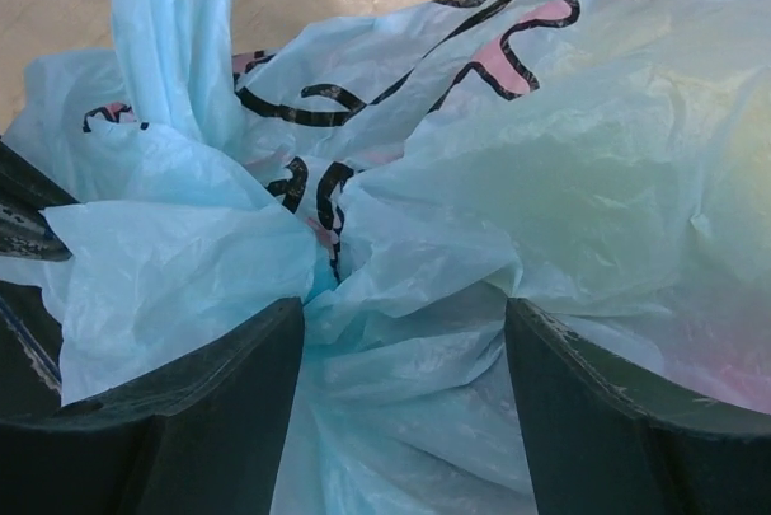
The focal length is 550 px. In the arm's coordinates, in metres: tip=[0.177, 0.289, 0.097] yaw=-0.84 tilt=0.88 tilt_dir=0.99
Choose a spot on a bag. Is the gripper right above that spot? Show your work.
Bag: pixel (597, 143)
Where the gripper would land: (400, 315)
Offset right in the picture ≈ 0.051 m
Offset up in the picture ≈ 0.046 m
Picture right, in the arm's axes = (cos(yaw), sin(yaw)) = (cos(-0.84), sin(-0.84)) = (0.667, -0.745)
Picture up, in the arm's axes = (-sin(yaw), cos(yaw)) = (0.745, 0.667)
Move = offset right × picture right + offset up × picture up = 0.051 × (0.667, -0.745) + 0.046 × (0.745, 0.667) = (0.068, -0.007) m
New position = tip + move = (0.177, 0.289) + (0.068, -0.007) = (0.245, 0.282) m
Length of the move = √(0.068² + (-0.007)²) = 0.068 m
Lined up (within 0.02 m)? 0.068 ≥ 0.02, so no
